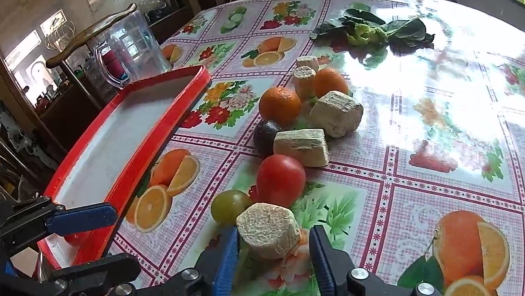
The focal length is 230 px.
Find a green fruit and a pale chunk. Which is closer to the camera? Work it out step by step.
Green fruit: pixel (230, 204), depth ≈ 13.6 cm
Pale chunk: pixel (268, 230), depth ≈ 11.3 cm
Comparison: 11.3 < 13.6
Closer: pale chunk
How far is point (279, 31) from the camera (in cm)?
33.4
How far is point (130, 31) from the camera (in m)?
0.272
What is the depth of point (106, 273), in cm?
8.7
